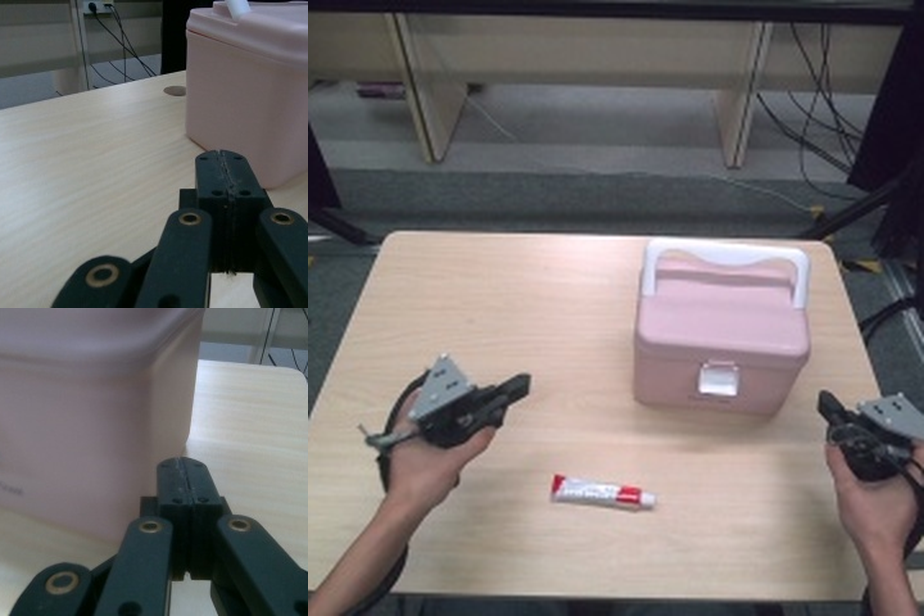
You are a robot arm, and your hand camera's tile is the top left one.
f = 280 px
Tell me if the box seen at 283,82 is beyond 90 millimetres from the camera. yes
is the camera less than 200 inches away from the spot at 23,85 yes
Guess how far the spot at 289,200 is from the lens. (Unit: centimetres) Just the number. 25.5
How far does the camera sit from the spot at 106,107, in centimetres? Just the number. 43.3
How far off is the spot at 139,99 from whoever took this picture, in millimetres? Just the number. 459
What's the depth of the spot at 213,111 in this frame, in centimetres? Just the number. 30.1
